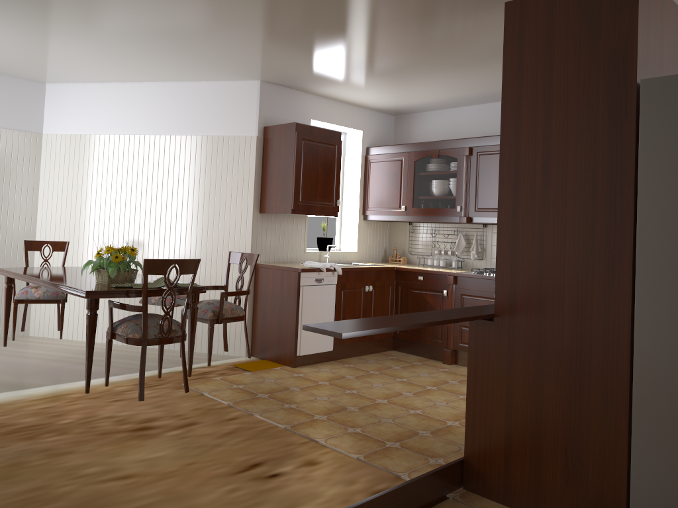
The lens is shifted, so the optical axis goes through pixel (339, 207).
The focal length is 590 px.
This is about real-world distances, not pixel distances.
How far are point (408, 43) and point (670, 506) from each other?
3021 mm

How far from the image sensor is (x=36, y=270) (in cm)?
409

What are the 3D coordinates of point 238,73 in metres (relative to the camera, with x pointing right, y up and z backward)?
(-0.87, 1.15, -5.04)

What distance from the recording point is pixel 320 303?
4947 millimetres

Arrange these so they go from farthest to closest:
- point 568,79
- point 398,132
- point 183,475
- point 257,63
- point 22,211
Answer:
1. point 398,132
2. point 22,211
3. point 257,63
4. point 183,475
5. point 568,79

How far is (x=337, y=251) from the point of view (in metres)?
5.95

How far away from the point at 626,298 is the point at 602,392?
37cm

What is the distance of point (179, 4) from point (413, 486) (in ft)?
9.49

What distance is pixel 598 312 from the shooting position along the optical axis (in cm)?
225

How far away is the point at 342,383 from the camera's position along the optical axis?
435 cm

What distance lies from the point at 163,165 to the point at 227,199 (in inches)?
28.2

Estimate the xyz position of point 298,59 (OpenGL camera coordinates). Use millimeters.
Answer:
(-311, 1144, -4539)

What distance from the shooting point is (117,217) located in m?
5.46

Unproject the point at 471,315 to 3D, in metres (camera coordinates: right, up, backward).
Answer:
(0.56, -0.46, -2.47)

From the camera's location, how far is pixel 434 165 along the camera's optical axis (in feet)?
18.3

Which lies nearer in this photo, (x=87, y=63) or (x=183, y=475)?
(x=183, y=475)

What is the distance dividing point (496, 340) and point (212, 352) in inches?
129

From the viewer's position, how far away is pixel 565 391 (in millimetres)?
2325

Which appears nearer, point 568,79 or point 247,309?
point 568,79

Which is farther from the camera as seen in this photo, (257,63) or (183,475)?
(257,63)

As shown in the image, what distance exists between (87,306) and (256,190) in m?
2.25

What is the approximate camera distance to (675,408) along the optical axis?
2.05m

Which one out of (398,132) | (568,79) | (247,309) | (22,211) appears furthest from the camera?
(398,132)
